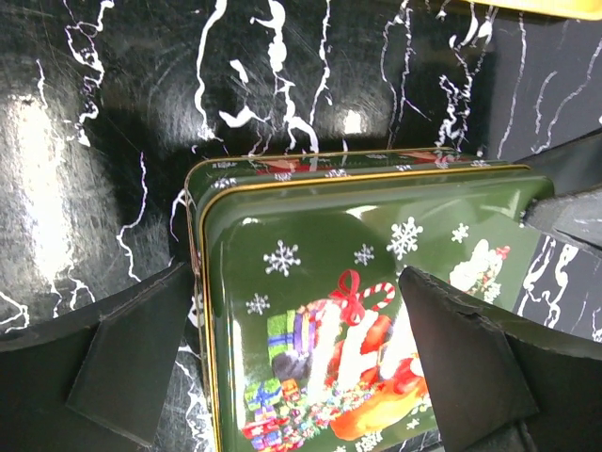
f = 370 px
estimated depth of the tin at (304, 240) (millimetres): 135
